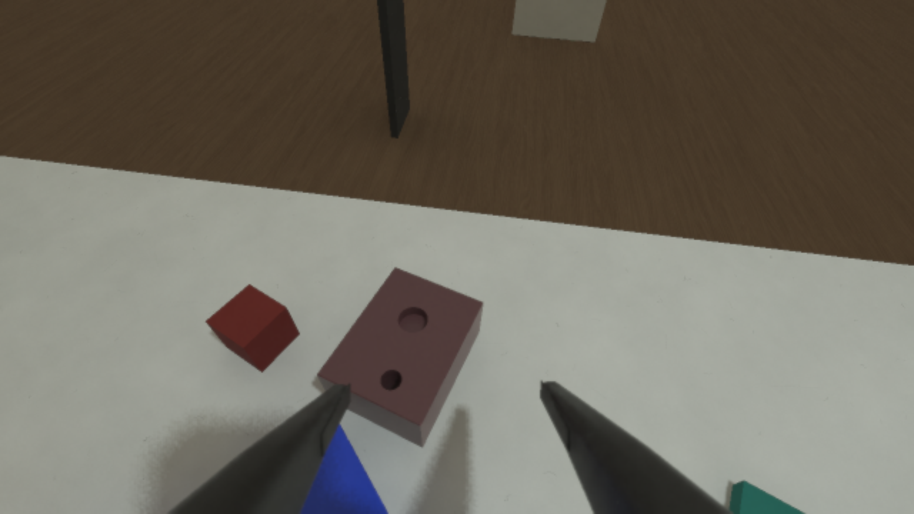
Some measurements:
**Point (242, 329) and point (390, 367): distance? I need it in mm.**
82

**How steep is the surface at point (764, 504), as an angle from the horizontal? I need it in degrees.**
0

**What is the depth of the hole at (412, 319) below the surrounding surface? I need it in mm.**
7

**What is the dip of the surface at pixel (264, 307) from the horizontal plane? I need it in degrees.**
0

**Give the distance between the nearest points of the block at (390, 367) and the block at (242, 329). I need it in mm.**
40

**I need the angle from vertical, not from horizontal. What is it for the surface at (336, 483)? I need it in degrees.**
90

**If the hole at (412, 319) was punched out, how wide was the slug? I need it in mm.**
16

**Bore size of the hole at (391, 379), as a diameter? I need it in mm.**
10

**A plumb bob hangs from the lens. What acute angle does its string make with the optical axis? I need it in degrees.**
40

